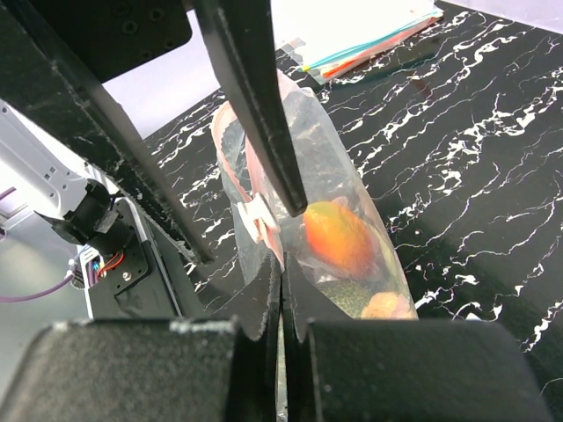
What's the depth to pixel (425, 186)?
[a] 71 cm
[b] 47 cm
Answer: b
How far into the scene is pixel (41, 200), counting from the camera?
[a] 88 cm
[b] 21 cm
[c] 179 cm
[d] 43 cm
Answer: d
With pixel (469, 284) as zero, what's the depth of pixel (186, 179)?
[a] 43 cm
[b] 26 cm
Answer: b
distance camera pixel (339, 44)
[a] 135 cm
[b] 546 cm
[c] 67 cm
[d] 271 cm
Answer: c
what is distance of pixel (429, 32) to the camera
[a] 65 cm
[b] 32 cm
Answer: a
please estimate depth for pixel (463, 209)
[a] 8 cm
[b] 44 cm
[c] 25 cm
[d] 14 cm
Answer: b
Kindly provide the distance between pixel (339, 44) and pixel (41, 200).
[a] 98 cm
[b] 57 cm
Answer: b
